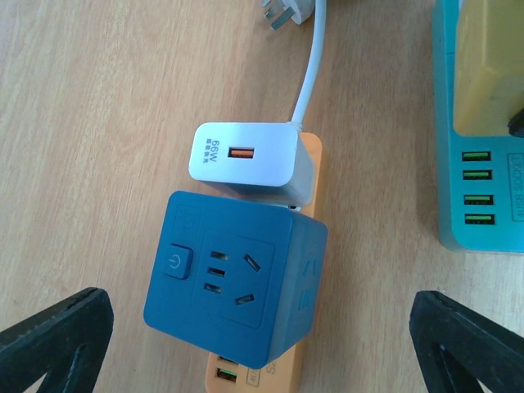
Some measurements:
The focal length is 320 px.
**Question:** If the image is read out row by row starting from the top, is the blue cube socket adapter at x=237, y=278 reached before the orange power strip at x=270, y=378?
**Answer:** Yes.

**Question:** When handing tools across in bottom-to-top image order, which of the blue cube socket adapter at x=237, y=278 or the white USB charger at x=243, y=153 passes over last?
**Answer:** The white USB charger.

